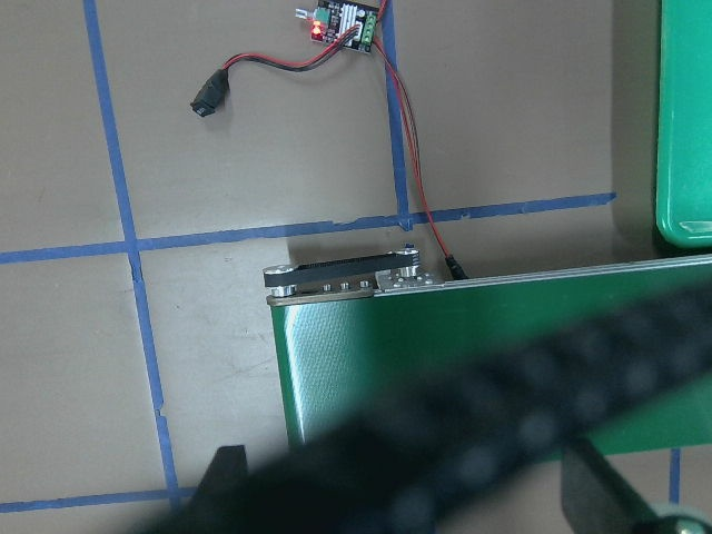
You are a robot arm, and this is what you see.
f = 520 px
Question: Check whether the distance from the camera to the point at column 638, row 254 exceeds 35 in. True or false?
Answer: false

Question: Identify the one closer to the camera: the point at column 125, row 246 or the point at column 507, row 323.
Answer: the point at column 507, row 323

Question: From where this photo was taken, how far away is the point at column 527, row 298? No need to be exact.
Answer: about 15 in

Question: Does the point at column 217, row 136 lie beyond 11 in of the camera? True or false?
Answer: true

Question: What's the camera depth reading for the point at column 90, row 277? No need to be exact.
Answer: about 18 in

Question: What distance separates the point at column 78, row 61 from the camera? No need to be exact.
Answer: about 17 in

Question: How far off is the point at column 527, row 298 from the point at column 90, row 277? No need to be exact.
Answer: about 15 in

